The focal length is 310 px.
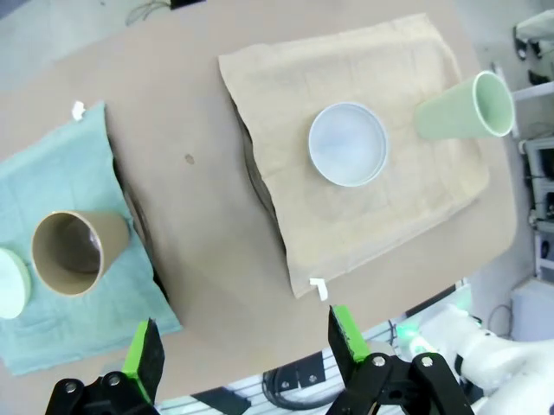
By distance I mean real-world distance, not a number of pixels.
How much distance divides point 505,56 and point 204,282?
7.481ft

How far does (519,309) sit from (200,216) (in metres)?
2.220

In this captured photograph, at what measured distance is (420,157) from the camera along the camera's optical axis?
0.470 m

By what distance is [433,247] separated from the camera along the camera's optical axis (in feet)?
1.644

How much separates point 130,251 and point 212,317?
0.158 m

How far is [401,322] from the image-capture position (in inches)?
26.14

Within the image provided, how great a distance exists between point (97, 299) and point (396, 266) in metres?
0.481

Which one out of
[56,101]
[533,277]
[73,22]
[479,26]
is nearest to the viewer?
[56,101]

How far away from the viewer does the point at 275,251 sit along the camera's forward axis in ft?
1.504

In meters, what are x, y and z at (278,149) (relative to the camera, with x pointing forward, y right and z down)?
(0.431, 0.011, -0.090)

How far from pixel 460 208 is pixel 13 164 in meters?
0.759

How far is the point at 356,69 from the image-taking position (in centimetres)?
43.8

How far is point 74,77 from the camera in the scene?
38.7 centimetres

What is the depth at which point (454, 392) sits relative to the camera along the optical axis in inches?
2.81

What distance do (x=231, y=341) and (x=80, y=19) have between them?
63.10 inches

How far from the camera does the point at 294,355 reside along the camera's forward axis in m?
0.480

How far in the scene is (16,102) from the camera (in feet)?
1.223

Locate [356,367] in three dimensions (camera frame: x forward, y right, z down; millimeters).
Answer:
(94, 29, 52)

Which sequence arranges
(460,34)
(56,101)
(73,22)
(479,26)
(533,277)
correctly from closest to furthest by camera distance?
(56,101)
(460,34)
(73,22)
(479,26)
(533,277)

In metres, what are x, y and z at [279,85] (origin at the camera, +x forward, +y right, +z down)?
(0.419, 0.012, -0.182)

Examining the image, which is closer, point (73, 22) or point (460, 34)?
point (460, 34)

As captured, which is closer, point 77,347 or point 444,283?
point 77,347

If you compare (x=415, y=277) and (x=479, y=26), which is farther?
(x=479, y=26)
